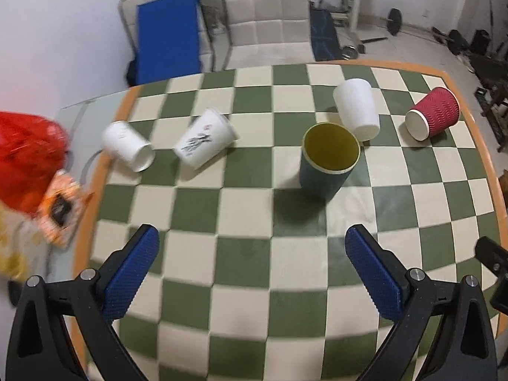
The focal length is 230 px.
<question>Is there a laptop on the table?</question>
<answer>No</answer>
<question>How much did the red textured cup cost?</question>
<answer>Can't tell from the photo</answer>
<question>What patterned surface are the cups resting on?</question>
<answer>A green-and-white checkered tabletop</answer>
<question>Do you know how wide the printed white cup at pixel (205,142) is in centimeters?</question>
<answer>6.4 centimeters</answer>
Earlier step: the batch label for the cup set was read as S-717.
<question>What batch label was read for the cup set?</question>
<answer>S-717</answer>
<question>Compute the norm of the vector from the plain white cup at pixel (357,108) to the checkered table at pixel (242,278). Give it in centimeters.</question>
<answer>31.0 centimeters</answer>
